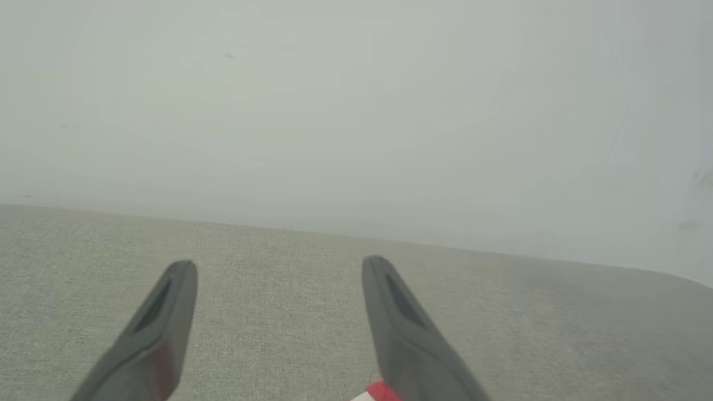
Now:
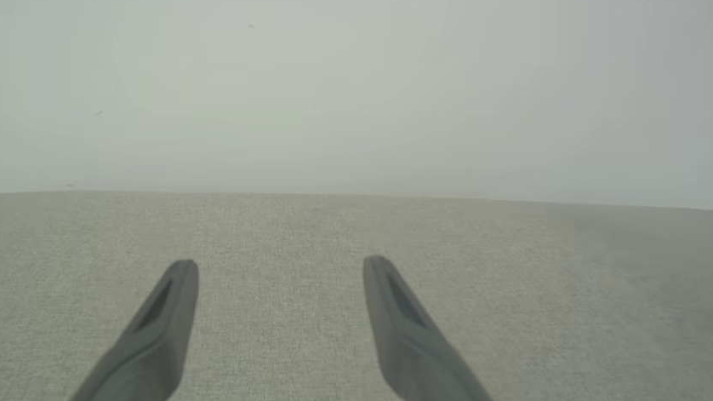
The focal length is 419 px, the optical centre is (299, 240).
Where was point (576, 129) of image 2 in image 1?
[538, 184]
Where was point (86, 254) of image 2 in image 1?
[23, 281]
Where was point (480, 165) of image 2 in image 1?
[444, 210]
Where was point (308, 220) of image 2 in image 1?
[264, 259]
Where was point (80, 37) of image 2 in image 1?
[50, 48]
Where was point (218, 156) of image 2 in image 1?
[184, 180]
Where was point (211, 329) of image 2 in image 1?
hidden
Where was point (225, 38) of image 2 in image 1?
[200, 65]
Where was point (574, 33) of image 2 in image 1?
[541, 93]
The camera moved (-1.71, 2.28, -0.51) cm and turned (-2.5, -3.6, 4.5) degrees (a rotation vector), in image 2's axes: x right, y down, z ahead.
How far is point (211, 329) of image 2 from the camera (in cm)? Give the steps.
In image 1: hidden, so can't triangulate
Depth by eye ≈ 27.4 cm
